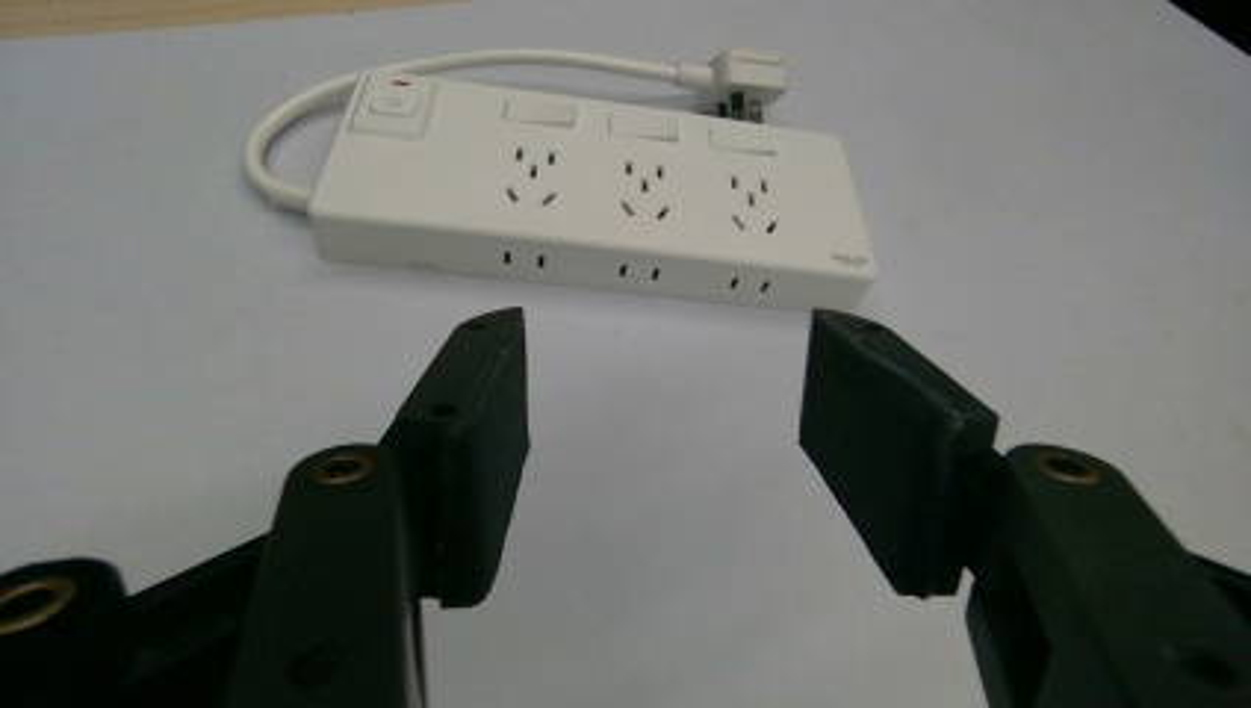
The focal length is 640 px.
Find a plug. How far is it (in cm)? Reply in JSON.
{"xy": [742, 81], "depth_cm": 29.1}
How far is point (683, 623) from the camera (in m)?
0.19
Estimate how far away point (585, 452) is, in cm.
21.4
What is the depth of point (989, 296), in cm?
28.4
